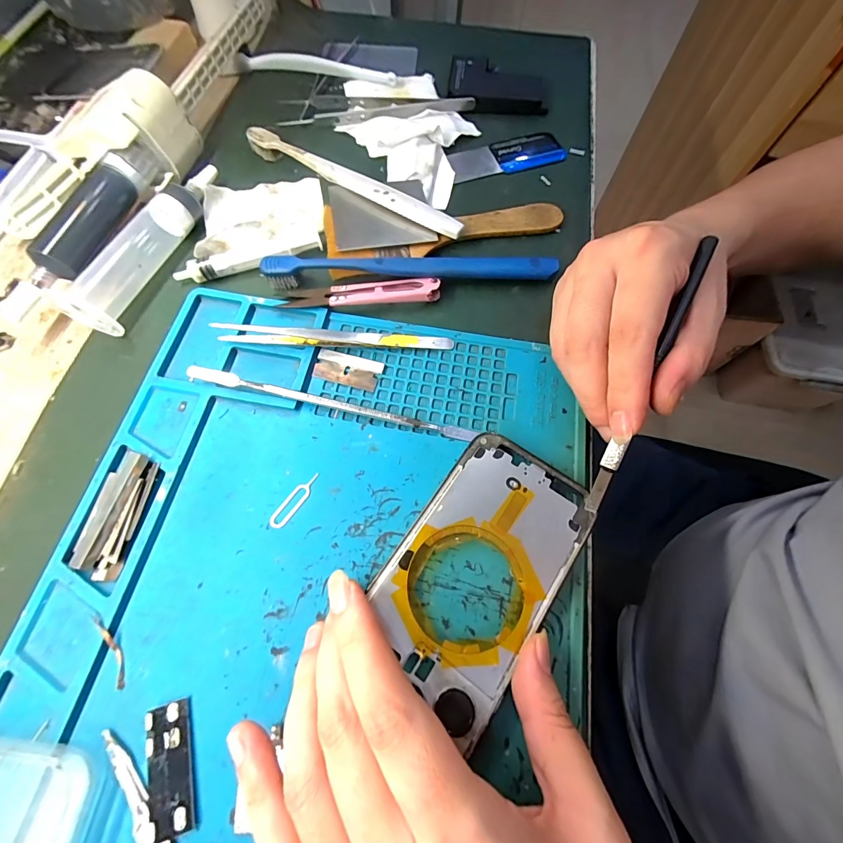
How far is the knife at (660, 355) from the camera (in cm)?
18.2
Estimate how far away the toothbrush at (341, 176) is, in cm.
27.4
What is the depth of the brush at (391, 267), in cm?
24.4
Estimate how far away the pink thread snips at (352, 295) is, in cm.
24.0
